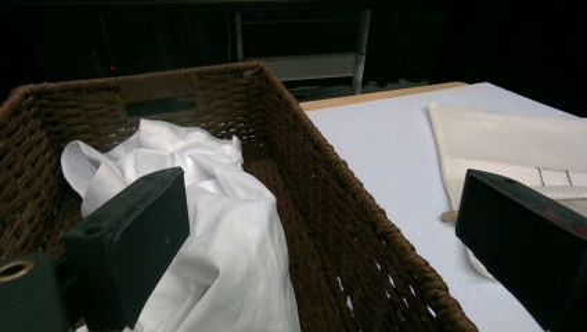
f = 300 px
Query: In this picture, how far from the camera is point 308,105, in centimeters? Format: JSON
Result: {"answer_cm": 57.8}
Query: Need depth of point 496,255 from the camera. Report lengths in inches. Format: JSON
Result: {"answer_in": 3.1}
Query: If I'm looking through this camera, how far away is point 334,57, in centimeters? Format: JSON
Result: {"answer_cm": 179.8}
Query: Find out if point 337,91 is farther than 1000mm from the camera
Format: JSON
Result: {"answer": true}
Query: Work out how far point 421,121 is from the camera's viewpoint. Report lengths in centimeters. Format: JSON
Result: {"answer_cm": 52.7}
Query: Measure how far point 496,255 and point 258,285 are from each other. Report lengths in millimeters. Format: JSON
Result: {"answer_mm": 126}
